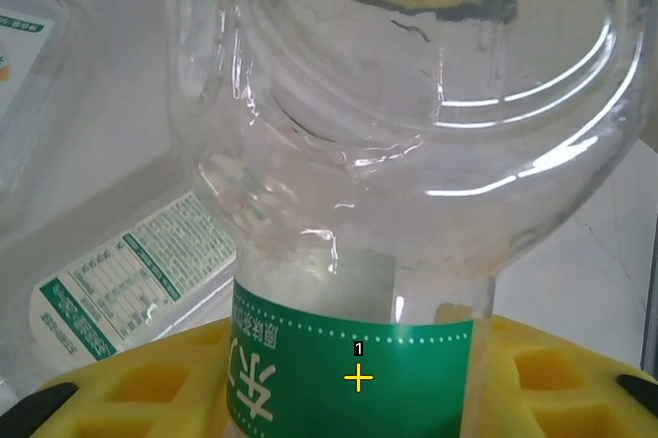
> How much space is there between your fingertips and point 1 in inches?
~1.8 inches
